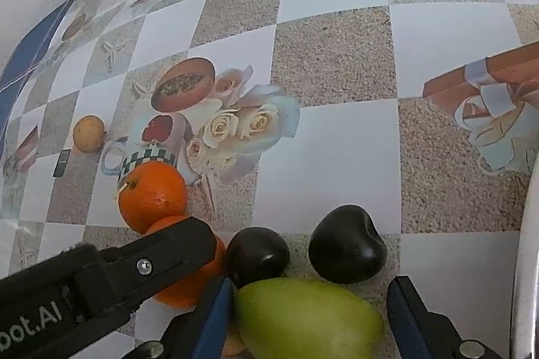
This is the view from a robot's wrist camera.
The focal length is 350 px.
[request] Is the small dark fruit seen at [347, 251] thinner than 0.061 m in width? (yes/no)
[reply] yes
[request] Relative to the photo, should the green fruit seen at [310, 333] be pushed down or up so it arrives at the small dark fruit seen at [347, 251]?
[reply] up
